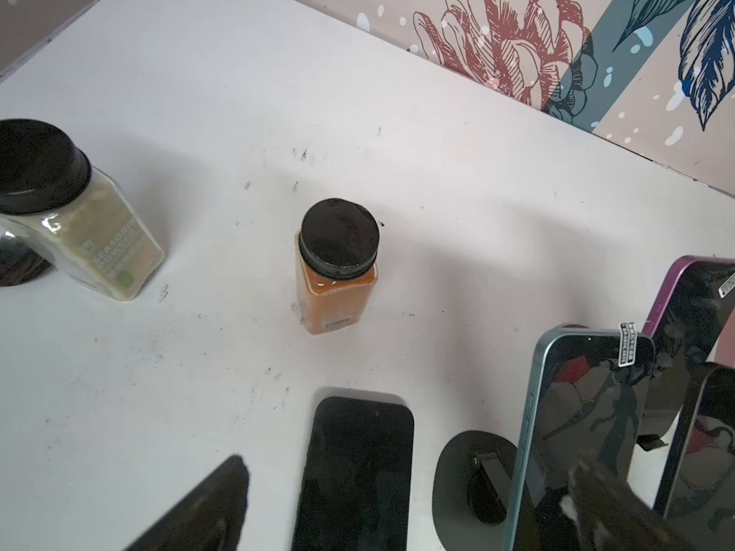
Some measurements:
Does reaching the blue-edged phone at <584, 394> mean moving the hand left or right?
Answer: right
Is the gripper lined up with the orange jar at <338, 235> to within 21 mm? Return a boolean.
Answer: false
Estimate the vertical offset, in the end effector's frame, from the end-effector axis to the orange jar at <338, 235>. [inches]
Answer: up: 1.1 in
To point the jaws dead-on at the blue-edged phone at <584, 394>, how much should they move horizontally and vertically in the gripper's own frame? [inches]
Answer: right: 3.5 in, down: 1.3 in
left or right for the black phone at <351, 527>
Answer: left
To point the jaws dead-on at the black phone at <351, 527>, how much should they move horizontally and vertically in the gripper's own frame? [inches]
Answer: left: 1.3 in, down: 5.4 in
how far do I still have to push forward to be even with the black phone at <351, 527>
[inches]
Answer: ~2.4 in
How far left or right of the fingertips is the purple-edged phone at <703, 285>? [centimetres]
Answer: right: 19.4 cm
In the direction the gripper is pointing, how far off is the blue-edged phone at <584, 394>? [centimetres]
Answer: ~6.1 cm
